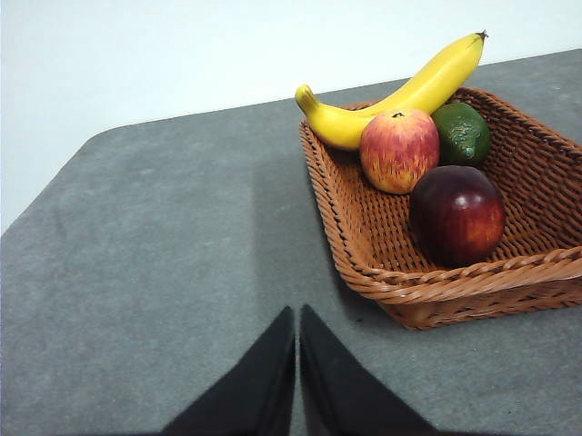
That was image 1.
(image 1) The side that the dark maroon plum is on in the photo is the right.
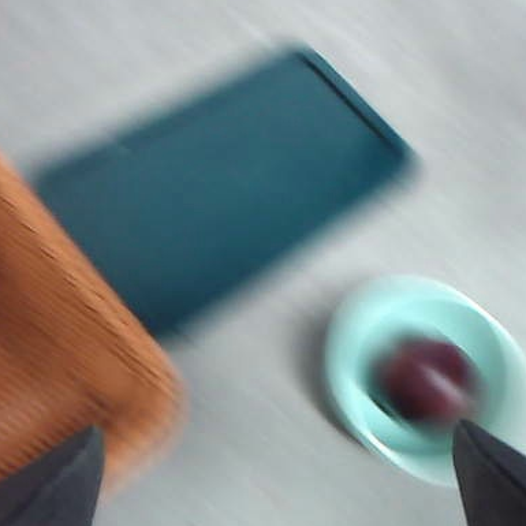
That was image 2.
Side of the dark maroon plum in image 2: right.
